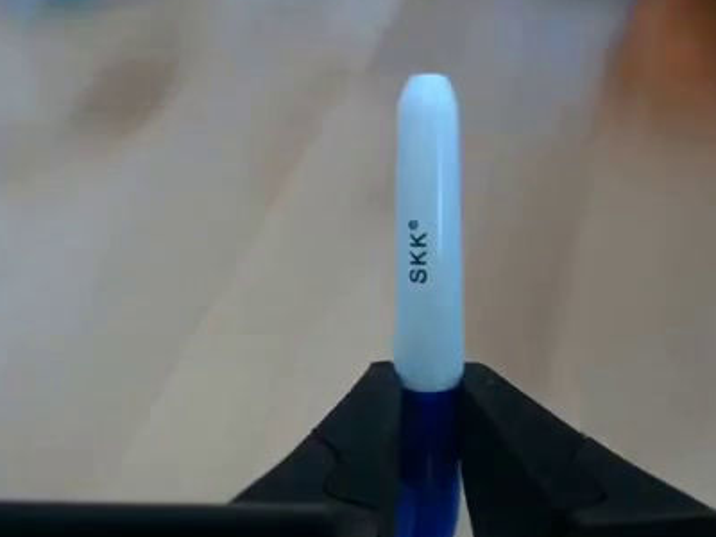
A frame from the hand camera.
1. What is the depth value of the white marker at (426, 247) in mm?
96
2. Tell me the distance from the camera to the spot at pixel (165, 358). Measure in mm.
220
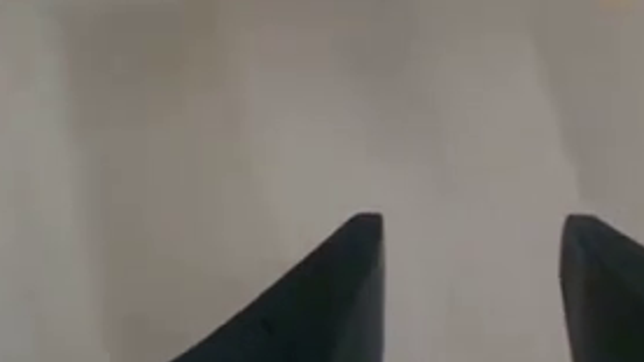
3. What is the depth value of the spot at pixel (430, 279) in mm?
221
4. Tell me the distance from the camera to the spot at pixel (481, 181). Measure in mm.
228
